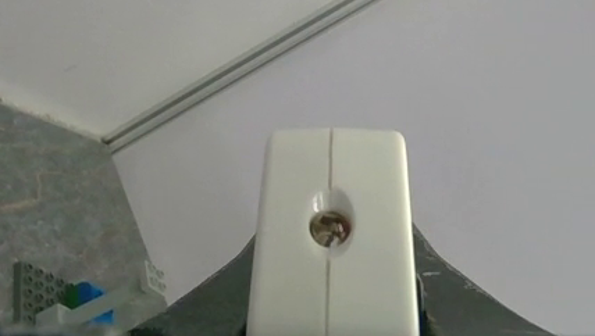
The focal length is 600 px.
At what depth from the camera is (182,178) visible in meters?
1.034

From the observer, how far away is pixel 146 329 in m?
0.079

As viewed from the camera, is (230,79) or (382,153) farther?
(230,79)

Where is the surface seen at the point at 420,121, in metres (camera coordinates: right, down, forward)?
(0.195, -0.074, 0.929)

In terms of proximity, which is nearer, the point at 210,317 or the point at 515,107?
the point at 210,317

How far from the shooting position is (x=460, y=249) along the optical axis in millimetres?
870

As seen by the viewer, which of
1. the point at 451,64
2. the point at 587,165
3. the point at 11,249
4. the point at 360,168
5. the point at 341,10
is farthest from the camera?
the point at 341,10

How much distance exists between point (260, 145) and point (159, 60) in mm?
210

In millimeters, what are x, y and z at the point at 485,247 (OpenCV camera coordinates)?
(276, 117, 860)

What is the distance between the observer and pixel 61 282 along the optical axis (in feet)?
2.415

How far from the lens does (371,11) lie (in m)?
0.992

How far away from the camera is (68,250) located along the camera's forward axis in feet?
2.607

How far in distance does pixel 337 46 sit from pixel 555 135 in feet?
1.244

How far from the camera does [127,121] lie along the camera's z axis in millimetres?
1056

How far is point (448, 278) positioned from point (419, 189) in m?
0.827

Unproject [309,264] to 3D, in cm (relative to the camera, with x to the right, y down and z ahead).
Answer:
(0.2, 1.1, 7.2)

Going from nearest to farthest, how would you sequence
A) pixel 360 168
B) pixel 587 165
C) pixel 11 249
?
pixel 360 168 → pixel 11 249 → pixel 587 165

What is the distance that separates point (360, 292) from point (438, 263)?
3.9 cm

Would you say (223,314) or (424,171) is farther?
(424,171)

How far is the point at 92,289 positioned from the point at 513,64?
672mm

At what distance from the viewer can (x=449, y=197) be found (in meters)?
0.890

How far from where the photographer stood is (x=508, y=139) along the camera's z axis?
88.1 cm
